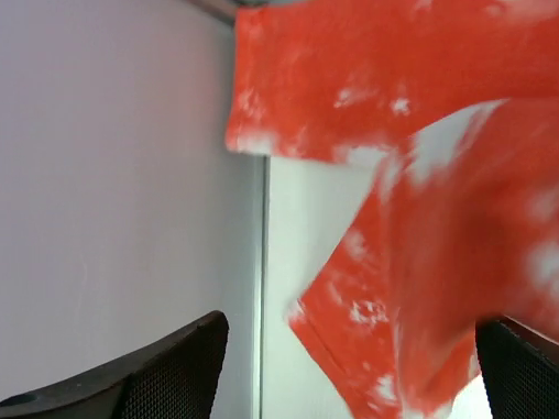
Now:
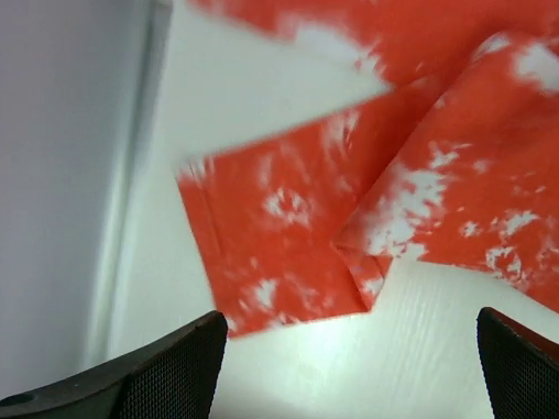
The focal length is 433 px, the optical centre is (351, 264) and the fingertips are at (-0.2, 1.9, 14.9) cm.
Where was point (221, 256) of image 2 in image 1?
[341, 371]
